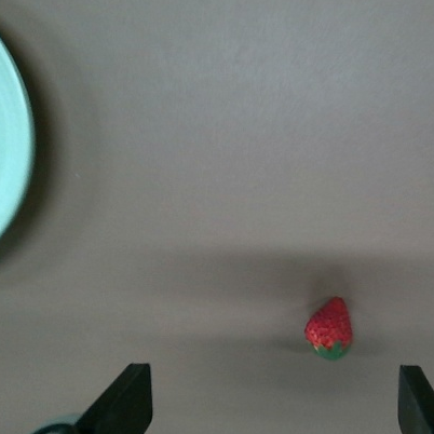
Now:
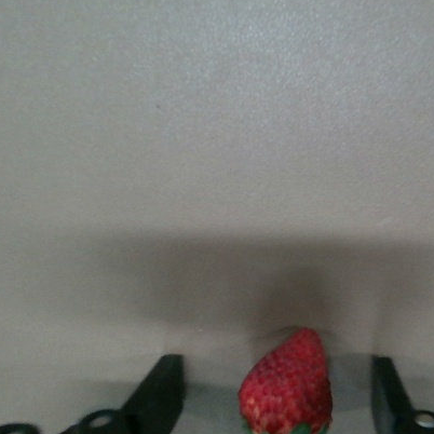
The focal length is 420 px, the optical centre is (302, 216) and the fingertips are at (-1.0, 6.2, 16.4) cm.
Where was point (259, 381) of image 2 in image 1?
[315, 322]
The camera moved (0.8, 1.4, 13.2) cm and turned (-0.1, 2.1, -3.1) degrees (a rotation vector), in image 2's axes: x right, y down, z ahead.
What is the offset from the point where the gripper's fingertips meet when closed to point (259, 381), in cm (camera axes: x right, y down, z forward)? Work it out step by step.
Match in image 1: (315, 322)
Lens distortion: small
Corrected for the turn = (315, 322) rotated by (0.1, -2.1, 3.1) degrees = (294, 321)
Shift in y = 321 - 381 = -60 px
Pixels from centre = 321 - 216 = 105 px
Depth = (focal length * move down - pixels from centre * move ahead) / shift = (420 * 1.4 - 105 * 13.2) / (-60) = (588 - 1386) / (-60) = -798 / (-60) = 13.3 cm
Right of the camera = (x - centre x) * depth / focal length = (259 - 302) * 13.3 / 420 = -1.4 cm
Down from the camera = (y - centre y) * depth / focal length = (381 - 216) * 13.3 / 420 = 5.2 cm
From the fingertips = (right, down, depth) - fingertips = (-1.4, 5.2, 13.3) - (-1.0, 6.2, 16.4) = (-0.4, -1.0, -3.1) cm
Between the fingers? maybe
